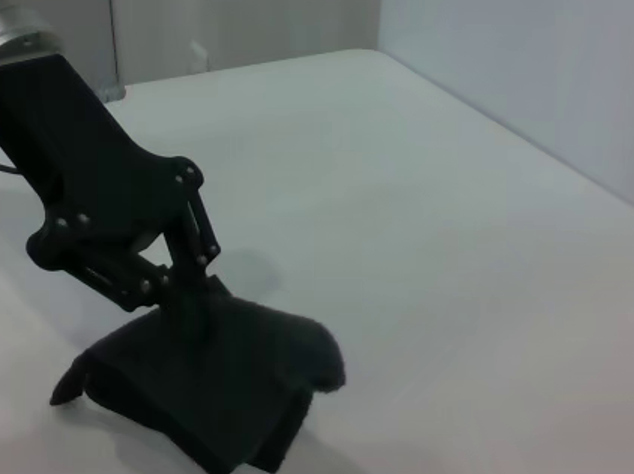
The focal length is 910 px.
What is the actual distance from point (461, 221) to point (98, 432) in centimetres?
29.1

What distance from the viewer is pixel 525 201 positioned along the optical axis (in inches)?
25.49

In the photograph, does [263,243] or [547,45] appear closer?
[263,243]

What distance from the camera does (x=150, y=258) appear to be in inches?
22.12

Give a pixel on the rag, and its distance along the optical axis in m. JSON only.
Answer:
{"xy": [223, 381], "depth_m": 0.397}

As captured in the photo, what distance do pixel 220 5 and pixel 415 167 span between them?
3.155ft

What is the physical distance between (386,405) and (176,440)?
0.116 meters

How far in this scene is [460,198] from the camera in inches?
25.42

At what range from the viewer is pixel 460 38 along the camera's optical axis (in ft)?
2.514

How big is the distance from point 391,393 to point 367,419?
0.93 inches

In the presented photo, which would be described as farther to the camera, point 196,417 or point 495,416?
point 495,416

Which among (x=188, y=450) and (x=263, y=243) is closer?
(x=188, y=450)

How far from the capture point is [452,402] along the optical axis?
47.3 centimetres

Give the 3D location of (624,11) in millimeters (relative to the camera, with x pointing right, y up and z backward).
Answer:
(203, 150, -612)

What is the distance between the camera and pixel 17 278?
539 mm

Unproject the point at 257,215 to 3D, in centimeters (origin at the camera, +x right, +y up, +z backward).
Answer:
(-4.0, 1.5, -61.4)

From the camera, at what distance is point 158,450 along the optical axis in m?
0.432

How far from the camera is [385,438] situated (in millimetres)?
448
